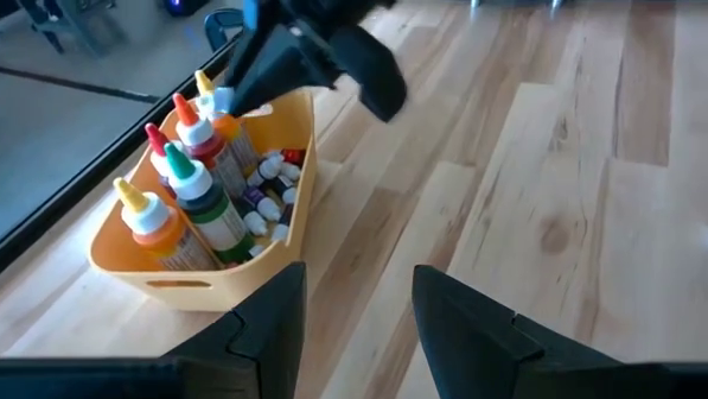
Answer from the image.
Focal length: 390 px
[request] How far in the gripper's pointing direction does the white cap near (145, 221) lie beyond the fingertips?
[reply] About 0.145 metres.
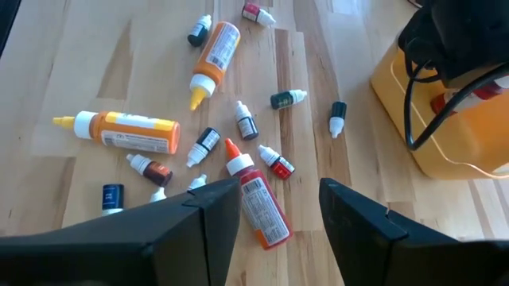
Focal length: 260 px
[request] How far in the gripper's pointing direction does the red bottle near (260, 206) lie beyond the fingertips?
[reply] About 0.122 metres.
